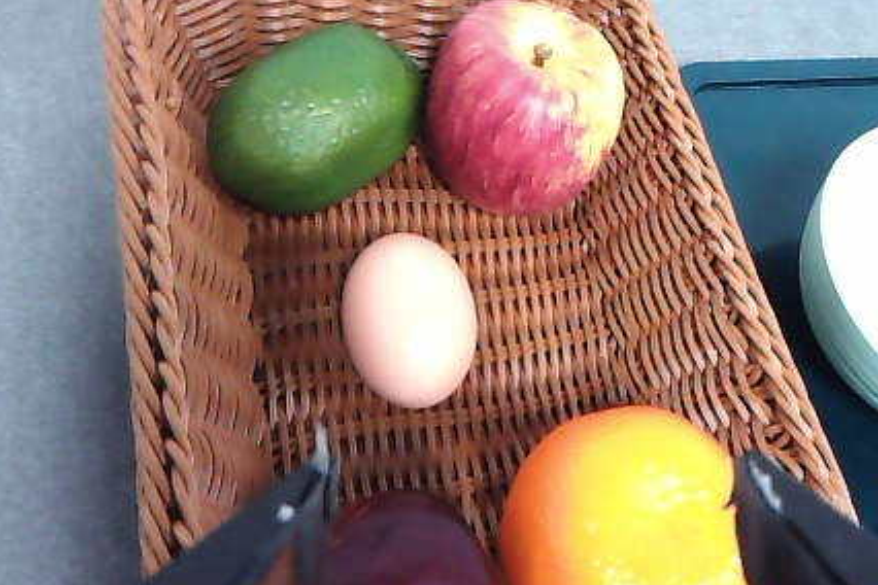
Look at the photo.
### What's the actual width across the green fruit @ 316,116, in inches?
2.1 inches

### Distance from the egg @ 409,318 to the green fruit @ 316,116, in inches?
2.9 inches

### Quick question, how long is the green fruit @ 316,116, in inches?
3.1 inches

